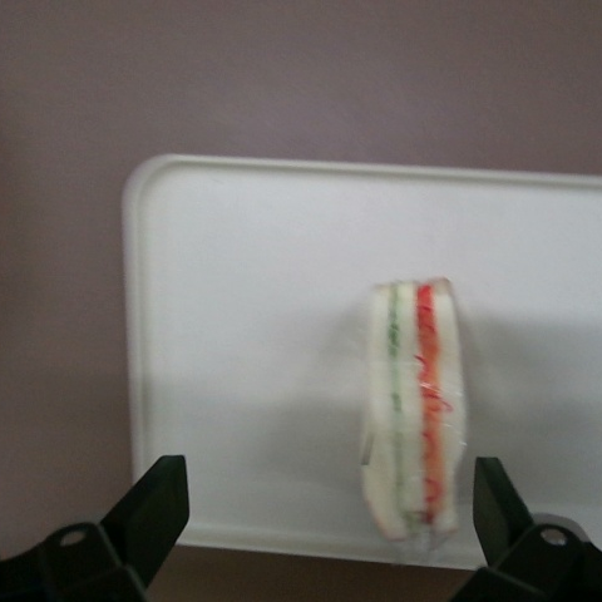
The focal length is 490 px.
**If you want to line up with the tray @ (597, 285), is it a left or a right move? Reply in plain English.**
Horizontally, the tray @ (597, 285) is offset from the gripper to the right.

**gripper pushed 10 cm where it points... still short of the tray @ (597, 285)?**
Yep

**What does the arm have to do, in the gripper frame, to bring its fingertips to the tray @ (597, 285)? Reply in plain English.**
The TCP reaches the tray @ (597, 285) after a tool-frame translation of 15.5 cm right, 4.2 cm up and 14.8 cm forward.

